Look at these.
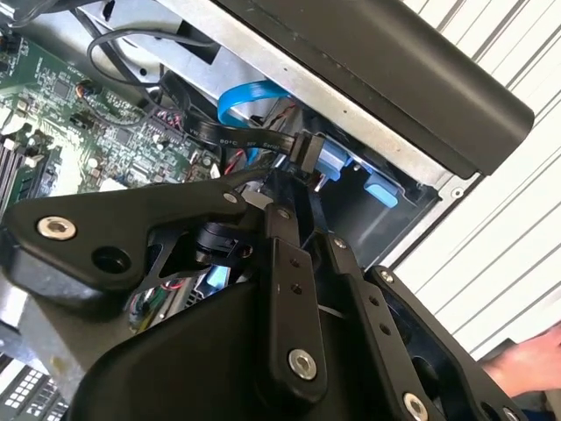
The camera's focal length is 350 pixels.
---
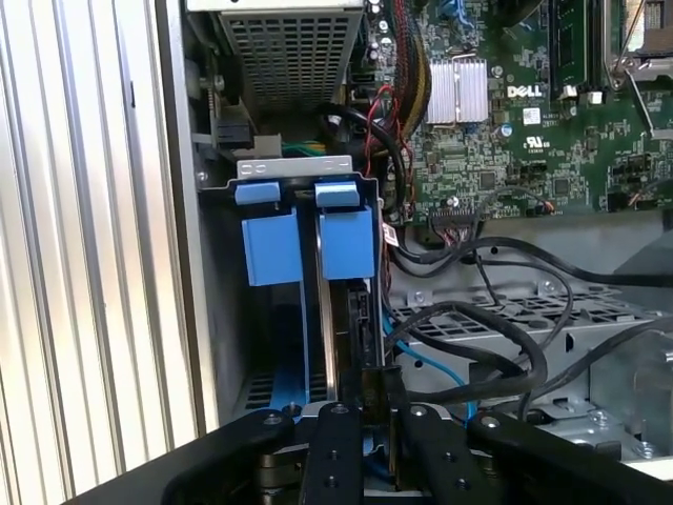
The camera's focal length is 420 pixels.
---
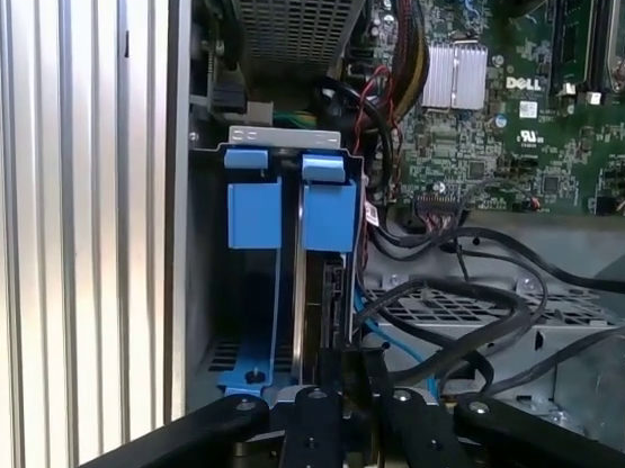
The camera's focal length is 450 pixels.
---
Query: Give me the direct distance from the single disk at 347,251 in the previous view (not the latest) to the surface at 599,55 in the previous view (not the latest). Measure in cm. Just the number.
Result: 27.4
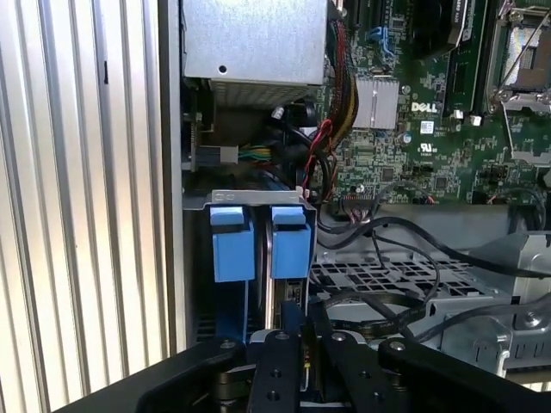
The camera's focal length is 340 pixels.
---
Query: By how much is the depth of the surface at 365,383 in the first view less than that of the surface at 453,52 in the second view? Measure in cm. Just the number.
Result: 22.1
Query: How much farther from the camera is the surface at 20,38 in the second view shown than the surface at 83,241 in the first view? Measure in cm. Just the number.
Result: 21.6
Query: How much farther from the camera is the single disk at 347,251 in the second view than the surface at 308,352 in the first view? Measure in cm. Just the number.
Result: 9.2
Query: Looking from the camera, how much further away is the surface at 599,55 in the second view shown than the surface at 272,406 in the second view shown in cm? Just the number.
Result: 9.5
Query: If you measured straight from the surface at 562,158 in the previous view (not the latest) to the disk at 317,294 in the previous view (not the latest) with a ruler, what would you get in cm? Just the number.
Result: 24.6
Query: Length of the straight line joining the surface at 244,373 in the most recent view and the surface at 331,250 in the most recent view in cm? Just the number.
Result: 25.2
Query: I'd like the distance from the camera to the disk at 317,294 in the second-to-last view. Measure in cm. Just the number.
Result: 18.6
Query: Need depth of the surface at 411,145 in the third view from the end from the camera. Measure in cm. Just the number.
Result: 29.9
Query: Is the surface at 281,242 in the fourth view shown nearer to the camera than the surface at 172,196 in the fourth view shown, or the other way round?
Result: surface at 172,196 in the fourth view shown
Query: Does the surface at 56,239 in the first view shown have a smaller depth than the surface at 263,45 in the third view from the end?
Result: Yes
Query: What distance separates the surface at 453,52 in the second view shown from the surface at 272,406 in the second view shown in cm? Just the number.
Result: 26.5
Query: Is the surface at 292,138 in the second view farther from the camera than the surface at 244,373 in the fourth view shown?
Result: Yes
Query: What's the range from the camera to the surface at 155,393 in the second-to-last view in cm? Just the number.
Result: 33.6
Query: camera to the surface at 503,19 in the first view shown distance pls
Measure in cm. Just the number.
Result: 26.0
